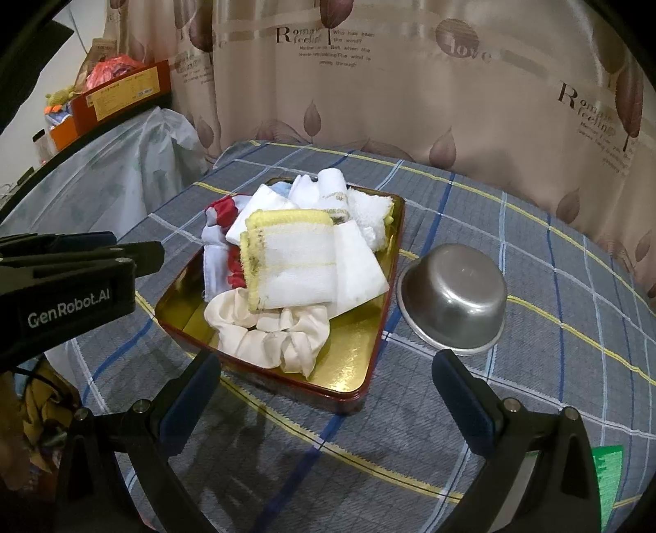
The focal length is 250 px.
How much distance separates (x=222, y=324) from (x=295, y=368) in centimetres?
6.4

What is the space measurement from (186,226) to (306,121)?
0.360 meters

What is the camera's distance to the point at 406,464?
139mm

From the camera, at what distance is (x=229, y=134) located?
0.511 m

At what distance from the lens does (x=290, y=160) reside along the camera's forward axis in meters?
0.456

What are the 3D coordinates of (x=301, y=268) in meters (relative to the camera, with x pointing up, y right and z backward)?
(0.007, -0.019, -0.186)

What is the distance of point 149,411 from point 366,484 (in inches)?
5.94

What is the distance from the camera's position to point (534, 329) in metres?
0.206

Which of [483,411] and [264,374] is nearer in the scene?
[483,411]

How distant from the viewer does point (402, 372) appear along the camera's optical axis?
0.191 m

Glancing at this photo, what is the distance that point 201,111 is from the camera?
45.4cm

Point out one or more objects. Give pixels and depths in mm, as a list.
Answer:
- steel bowl (455, 295): 194 mm
- gold tray (353, 361): 198 mm

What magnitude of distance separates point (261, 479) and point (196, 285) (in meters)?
0.181

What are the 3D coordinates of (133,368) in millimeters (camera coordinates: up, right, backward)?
(-88, -187, -179)

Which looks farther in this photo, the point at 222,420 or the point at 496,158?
the point at 496,158

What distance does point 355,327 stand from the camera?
219mm

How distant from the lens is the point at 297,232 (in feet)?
0.604

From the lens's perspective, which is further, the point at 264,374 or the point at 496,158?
the point at 496,158
